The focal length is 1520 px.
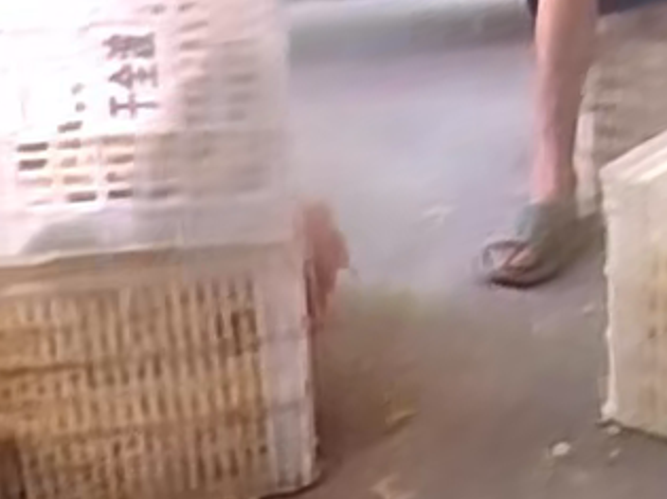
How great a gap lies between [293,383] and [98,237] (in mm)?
262

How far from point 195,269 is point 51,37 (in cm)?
27.5

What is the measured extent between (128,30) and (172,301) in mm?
296

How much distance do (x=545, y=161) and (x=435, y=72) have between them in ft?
2.02

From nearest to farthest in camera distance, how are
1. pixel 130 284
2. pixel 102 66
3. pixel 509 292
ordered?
pixel 102 66, pixel 130 284, pixel 509 292

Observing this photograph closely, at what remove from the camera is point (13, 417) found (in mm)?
1495

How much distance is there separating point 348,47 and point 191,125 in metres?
1.54

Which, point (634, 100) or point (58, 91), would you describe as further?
point (634, 100)

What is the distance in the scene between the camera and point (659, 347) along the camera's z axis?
1.59 m

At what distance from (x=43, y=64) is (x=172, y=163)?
0.15 metres

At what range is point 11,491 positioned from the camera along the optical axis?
1533 millimetres

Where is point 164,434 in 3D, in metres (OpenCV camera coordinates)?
(-0.171, 0.188, 1.542)

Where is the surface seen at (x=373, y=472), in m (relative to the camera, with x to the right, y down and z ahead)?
(0.042, 0.232, 1.574)

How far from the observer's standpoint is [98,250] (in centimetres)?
145.9

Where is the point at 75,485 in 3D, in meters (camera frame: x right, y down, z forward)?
(-0.263, 0.240, 1.551)

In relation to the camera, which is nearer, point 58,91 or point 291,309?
point 58,91

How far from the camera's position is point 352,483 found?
157.0 cm

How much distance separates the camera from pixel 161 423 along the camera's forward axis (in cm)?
153.1

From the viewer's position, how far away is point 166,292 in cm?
148.1

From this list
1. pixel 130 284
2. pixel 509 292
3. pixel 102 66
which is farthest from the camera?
pixel 509 292

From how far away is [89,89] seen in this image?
136.3 cm

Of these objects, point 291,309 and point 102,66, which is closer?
point 102,66

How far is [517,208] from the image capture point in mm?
2283
